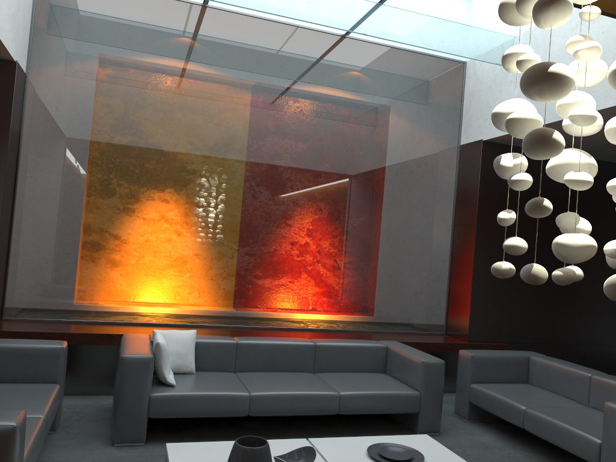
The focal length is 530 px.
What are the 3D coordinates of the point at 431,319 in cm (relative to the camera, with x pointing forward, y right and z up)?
(668, 154, -110)

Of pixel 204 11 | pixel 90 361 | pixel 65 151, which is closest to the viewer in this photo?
pixel 90 361

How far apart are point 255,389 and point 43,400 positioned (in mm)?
1529

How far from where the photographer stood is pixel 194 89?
5.77 m

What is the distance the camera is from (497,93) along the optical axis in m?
6.20

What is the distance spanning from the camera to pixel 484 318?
6.36m

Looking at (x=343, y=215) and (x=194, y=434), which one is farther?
(x=343, y=215)

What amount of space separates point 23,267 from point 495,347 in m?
5.22

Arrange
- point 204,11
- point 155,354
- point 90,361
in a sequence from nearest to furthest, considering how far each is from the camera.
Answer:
point 155,354, point 90,361, point 204,11

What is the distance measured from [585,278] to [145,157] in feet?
18.3

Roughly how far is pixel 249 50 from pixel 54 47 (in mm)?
1998

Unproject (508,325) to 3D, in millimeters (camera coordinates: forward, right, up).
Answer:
(6467, 2432, -1149)

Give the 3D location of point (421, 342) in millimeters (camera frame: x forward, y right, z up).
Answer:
(5984, 1279, -1252)

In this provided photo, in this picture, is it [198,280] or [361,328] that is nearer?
[198,280]

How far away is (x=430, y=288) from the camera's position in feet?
21.9

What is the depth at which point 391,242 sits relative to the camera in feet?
21.4

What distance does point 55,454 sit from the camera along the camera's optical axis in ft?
11.9

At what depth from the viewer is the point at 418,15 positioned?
18.3ft

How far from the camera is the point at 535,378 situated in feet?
17.2

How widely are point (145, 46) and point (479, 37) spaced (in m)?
3.59

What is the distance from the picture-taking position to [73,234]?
17.7 ft

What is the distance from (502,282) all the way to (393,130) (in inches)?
89.2

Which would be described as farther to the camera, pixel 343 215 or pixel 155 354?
pixel 343 215
